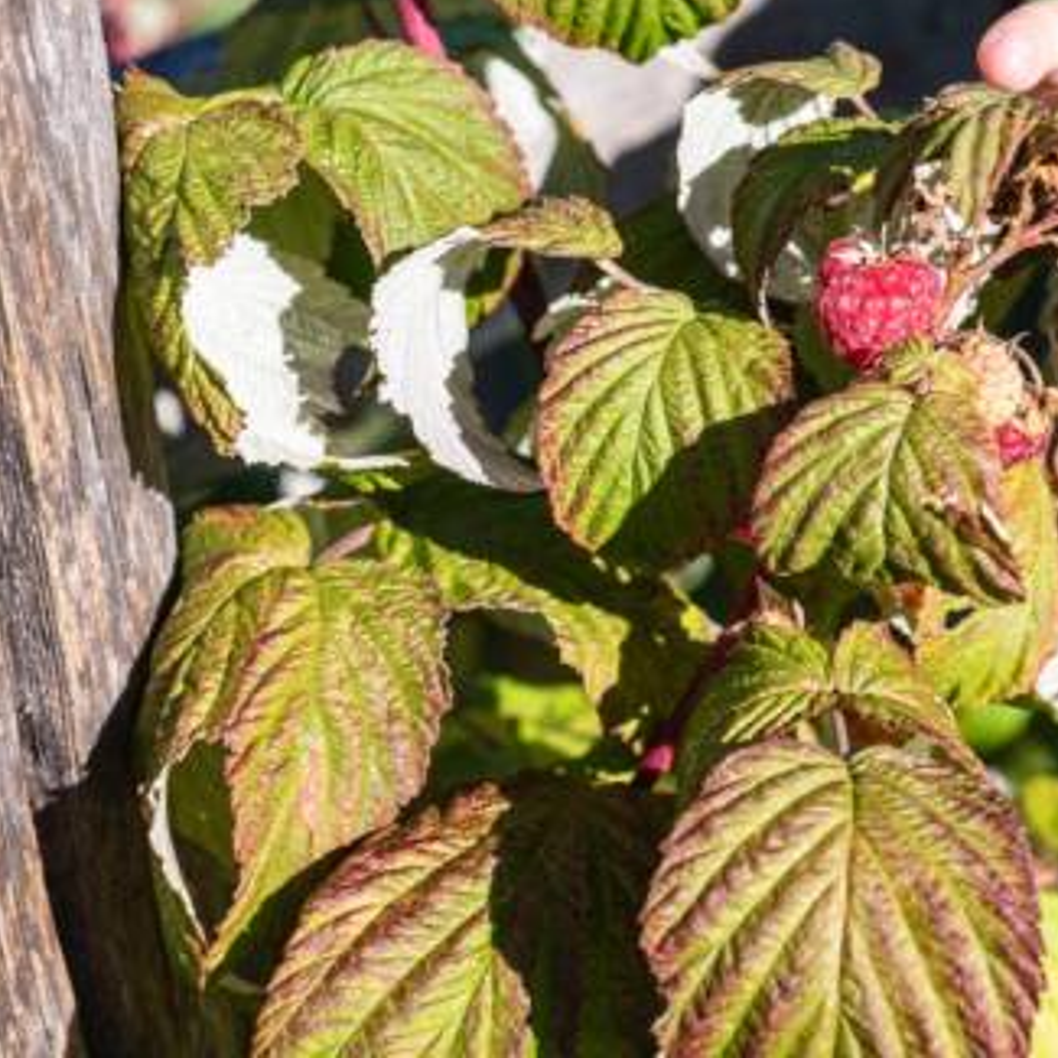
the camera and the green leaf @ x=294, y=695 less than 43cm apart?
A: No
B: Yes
A

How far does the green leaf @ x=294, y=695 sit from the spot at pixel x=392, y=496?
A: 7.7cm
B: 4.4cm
A

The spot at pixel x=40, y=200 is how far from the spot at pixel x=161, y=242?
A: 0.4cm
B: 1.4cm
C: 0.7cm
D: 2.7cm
D

